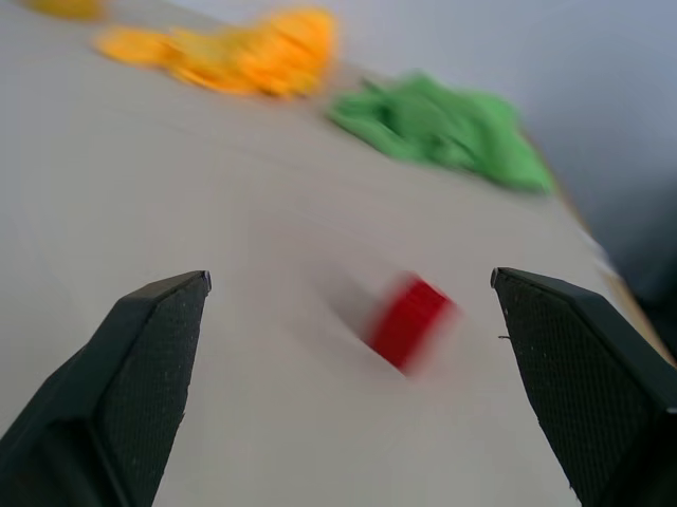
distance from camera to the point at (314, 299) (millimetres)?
The camera sees the point at (314, 299) at a depth of 259 mm.
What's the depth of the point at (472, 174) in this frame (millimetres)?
Measured from the camera, the point at (472, 174) is 509 mm away.
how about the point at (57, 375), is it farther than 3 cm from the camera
yes
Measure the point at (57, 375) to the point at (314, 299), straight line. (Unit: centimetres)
The distance from the point at (57, 375) to the point at (314, 299) is 20.0 cm.
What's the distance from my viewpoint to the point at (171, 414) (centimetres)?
The distance from the camera to the point at (171, 414) is 7.8 cm.
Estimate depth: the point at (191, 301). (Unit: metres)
From the lens, the point at (191, 301) is about 0.094 m away.
